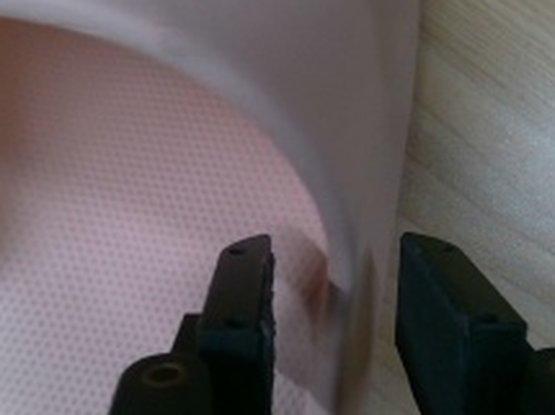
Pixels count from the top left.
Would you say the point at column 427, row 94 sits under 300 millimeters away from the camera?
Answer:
yes
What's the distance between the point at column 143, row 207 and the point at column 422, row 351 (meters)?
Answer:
0.080 meters
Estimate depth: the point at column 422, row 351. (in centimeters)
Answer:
8.7 centimeters
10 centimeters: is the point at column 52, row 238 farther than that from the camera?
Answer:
yes
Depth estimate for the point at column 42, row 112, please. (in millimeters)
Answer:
145 millimeters
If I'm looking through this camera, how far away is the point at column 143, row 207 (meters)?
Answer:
0.139 meters
